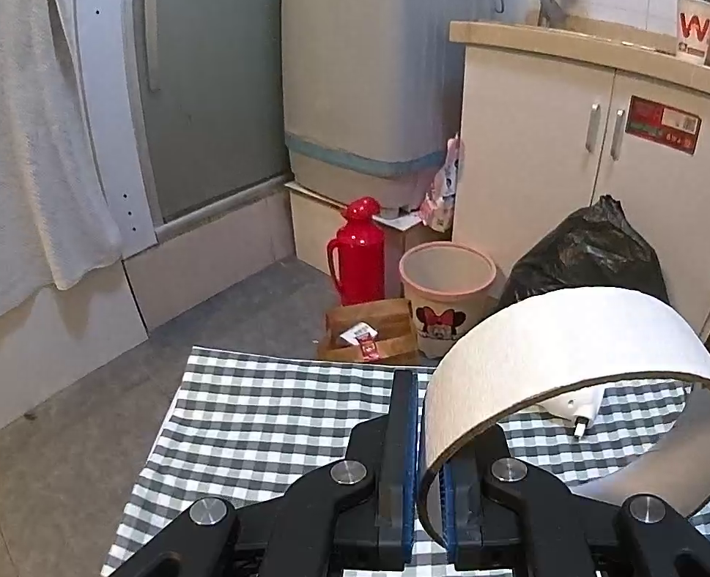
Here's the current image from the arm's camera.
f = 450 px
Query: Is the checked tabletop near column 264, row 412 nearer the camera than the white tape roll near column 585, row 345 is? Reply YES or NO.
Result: NO.
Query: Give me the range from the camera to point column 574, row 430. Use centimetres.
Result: 34.7 cm.
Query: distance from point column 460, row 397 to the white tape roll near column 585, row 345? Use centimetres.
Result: 2.7 cm.
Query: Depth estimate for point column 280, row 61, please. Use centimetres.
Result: 122.6 cm.
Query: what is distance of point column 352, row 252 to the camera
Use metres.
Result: 1.090 m.
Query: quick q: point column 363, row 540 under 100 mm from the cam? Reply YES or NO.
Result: YES.
